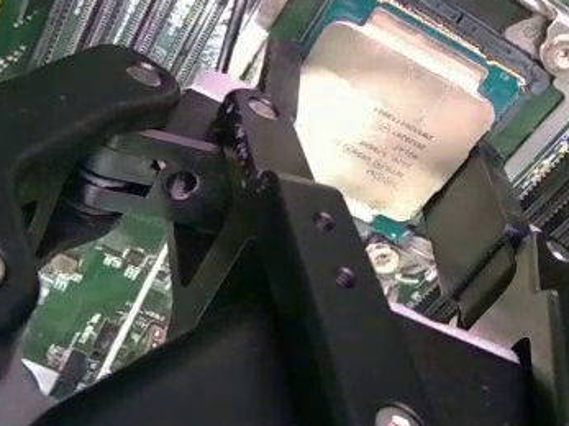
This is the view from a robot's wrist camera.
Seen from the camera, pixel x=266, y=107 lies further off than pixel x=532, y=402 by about 3 cm.
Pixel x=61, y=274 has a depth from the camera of 20 cm.
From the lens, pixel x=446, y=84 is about 13 cm away.
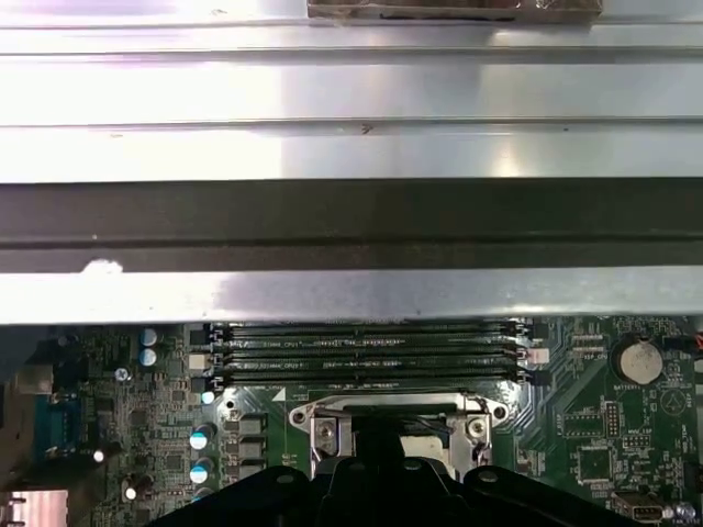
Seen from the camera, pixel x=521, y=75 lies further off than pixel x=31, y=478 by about 6 cm.
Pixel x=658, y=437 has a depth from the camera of 21 cm.
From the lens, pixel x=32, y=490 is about 17 cm away.
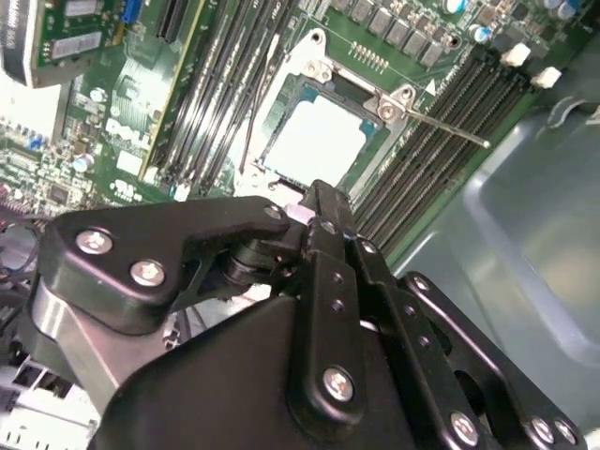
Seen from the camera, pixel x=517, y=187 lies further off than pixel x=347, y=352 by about 12 cm.
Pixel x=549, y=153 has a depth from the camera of 18 cm.
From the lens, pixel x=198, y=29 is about 16 cm away.
